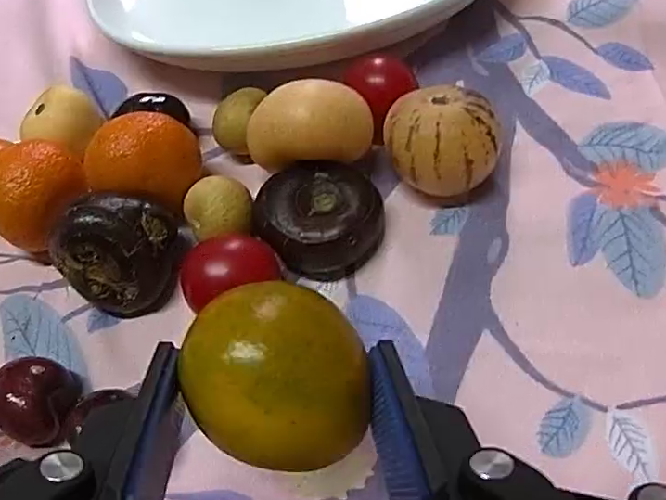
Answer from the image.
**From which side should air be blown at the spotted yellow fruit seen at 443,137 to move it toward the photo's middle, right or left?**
right

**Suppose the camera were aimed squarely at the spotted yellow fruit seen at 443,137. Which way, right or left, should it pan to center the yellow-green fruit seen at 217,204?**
left

